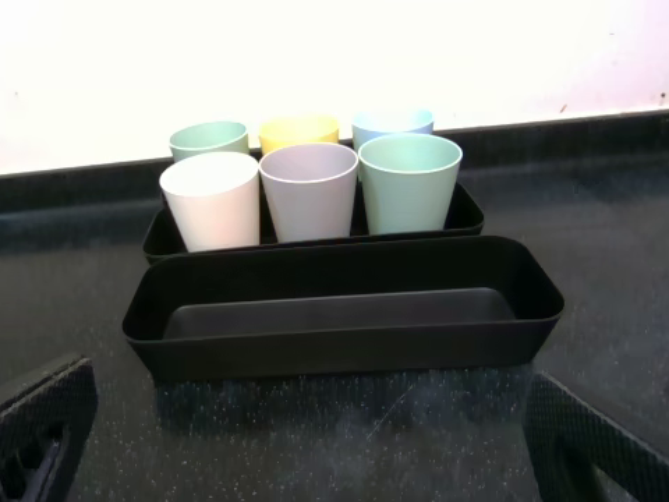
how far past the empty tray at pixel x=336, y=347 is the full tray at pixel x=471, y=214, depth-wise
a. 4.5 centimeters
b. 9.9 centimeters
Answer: b
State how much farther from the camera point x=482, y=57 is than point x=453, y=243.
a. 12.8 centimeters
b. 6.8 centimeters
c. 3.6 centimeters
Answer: a
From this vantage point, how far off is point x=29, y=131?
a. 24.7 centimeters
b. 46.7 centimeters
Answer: b
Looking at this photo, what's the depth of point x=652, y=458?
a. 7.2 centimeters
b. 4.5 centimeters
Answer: a
